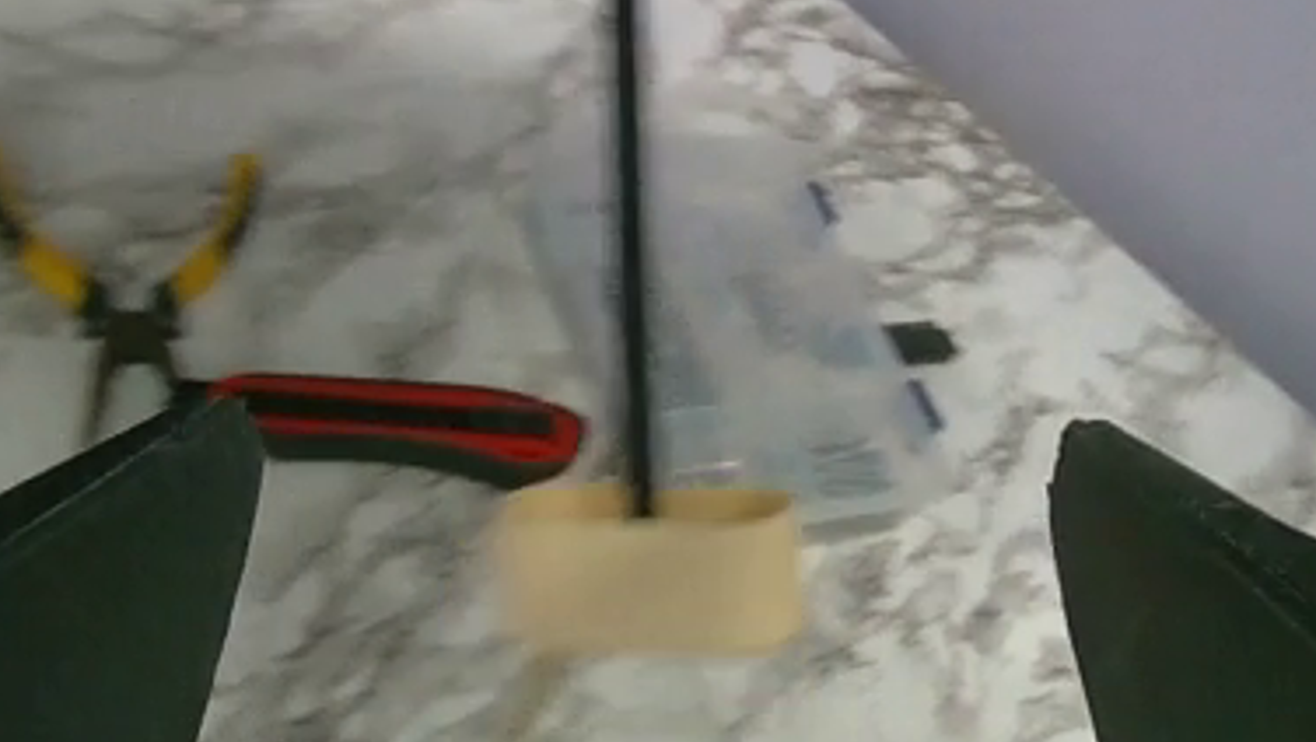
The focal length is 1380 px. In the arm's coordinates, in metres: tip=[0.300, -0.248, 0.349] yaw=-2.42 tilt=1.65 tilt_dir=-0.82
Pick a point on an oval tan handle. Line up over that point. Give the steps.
Oval tan handle: at (645, 565)
Going straight down, the gripper lands: below the picture
Offset right in the picture ~ 0.025 m
Offset up in the picture ~ 0.035 m
Picture right, in the arm's axes = (cos(yaw), sin(yaw)) = (cos(-2.42), sin(-2.42)) = (-0.751, -0.661)
Picture up, in the arm's axes = (-sin(yaw), cos(yaw)) = (0.661, -0.751)
Move = offset right * picture right + offset up * picture up = 0.025 * (-0.751, -0.661) + 0.035 * (0.661, -0.751) = (0.004, -0.043) m
New position = tip + move = (0.300, -0.248) + (0.004, -0.043) = (0.304, -0.291) m
Distance to move = sqrt(0.004**2 + (-0.043)**2) = 0.043 m
Already lined up (within 0.02 m)? 0.043 >= 0.02, so no
